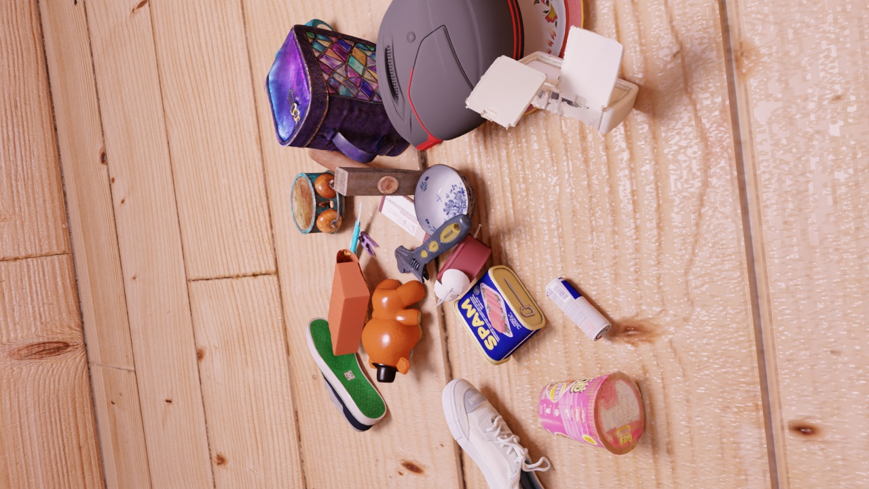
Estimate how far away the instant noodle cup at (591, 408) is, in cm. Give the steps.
Edges: (538, 412), (645, 412)
Real span ≈ 13.7 cm
Span in pixels = 645 - 538 = 107 px
Focal length ≈ 620 px
Depth = focal length × real span / span in pixels = 620 × 13.7 / 107 = 79.4 cm
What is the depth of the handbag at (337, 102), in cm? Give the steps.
Edges: (277, 140), (406, 140)
Real span ≈ 20.4 cm
Span in pixels = 406 - 277 = 129 px
Depth = focal length × real span / span in pixels = 620 × 20.4 / 129 = 98.0 cm
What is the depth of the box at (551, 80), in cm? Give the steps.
Edges: (476, 84), (637, 92)
Real span ≈ 17.7 cm
Span in pixels = √((637 - 476)² + (92 - 84)²) = 161 px
Depth = focal length × real span / span in pixels = 620 × 17.7 / 161 = 68.2 cm
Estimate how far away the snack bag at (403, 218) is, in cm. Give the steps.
Edges: (381, 201), (428, 236)
Real span ≈ 9.7 cm
Span in pixels = √((428 - 381)² + (236 - 201)²) = 59 px
Depth = focal length × real span / span in pixels = 620 × 9.7 / 59 = 101.9 cm
